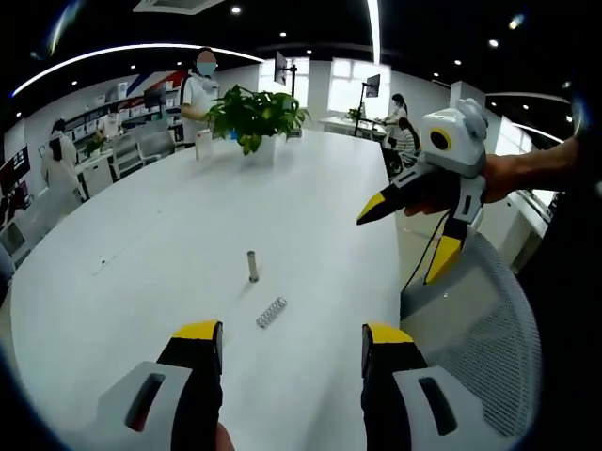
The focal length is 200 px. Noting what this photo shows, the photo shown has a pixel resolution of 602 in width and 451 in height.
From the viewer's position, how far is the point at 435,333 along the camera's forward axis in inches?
8.42

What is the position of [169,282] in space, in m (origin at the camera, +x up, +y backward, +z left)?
(-0.082, -0.285, 0.216)

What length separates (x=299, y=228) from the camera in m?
0.427

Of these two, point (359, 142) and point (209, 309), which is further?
point (359, 142)

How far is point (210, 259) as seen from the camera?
0.336 metres

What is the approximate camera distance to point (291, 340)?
23.2cm

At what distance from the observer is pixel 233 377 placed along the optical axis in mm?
183

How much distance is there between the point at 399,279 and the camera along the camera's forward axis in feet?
1.051

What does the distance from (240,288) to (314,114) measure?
5.630 meters

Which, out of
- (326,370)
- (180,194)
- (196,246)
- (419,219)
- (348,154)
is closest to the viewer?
(326,370)

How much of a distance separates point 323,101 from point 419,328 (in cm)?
569.6

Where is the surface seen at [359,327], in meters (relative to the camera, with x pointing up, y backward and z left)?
(-0.131, -0.248, -0.090)

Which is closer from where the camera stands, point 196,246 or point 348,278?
point 348,278

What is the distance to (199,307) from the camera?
257mm

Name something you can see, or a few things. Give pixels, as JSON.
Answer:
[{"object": "grey mesh chair", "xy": [470, 320]}]

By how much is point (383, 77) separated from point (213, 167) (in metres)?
5.282

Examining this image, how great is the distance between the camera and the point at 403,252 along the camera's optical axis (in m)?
1.577

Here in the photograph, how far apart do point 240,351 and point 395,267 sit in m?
0.305
